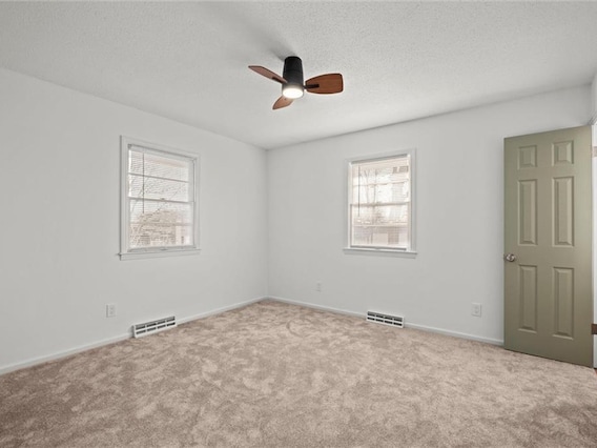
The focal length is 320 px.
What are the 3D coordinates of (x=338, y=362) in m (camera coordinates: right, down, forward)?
(0.37, 1.27, 2.90)

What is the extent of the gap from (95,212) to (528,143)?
4.40 m

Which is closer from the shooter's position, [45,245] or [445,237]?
[45,245]

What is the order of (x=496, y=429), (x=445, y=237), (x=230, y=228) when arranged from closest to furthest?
(x=496, y=429), (x=445, y=237), (x=230, y=228)

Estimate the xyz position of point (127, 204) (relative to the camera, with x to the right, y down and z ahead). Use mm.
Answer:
(-1917, -219, 3592)

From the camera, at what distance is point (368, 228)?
14.3 feet

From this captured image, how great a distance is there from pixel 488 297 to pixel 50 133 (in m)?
4.69

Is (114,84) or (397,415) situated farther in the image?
(114,84)

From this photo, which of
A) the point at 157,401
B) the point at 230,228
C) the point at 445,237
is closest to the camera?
the point at 157,401

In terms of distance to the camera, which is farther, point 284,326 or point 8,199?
point 284,326

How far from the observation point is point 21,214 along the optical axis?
2.83m

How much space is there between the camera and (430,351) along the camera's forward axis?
3134 mm

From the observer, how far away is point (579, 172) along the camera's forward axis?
2.80m

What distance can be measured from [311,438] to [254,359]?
1.20 m

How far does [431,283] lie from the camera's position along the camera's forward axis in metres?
3.77

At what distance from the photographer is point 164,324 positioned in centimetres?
384

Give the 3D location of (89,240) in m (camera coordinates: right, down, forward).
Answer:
(-2.14, 0.17, 3.28)

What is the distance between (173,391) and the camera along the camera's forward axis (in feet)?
7.87

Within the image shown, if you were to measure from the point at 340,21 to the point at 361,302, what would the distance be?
3.36 meters

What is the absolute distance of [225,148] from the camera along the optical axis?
15.5ft

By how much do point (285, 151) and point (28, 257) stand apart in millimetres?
3517

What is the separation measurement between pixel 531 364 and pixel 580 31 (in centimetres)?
267

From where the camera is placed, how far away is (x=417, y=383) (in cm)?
249
